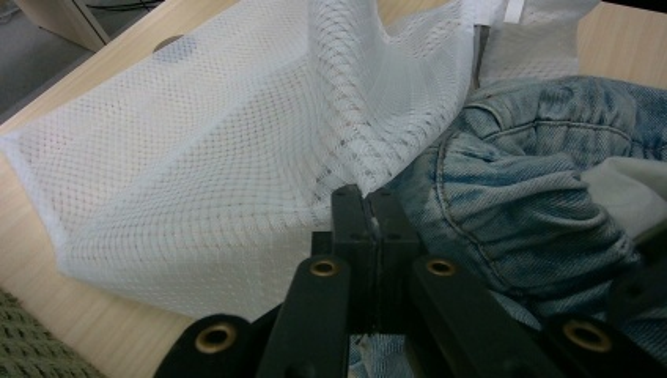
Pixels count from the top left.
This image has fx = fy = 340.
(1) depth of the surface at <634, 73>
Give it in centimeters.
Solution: Approx. 29.1 centimeters
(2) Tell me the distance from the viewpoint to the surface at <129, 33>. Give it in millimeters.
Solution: Approx. 396 millimeters
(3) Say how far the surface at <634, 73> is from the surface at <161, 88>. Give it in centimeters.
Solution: Approx. 43.3 centimeters
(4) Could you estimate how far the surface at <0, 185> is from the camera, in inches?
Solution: Approx. 11.4 inches
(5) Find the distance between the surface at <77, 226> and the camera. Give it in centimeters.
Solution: Approx. 26.2 centimeters
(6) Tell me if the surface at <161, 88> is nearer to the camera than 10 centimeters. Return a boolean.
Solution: False
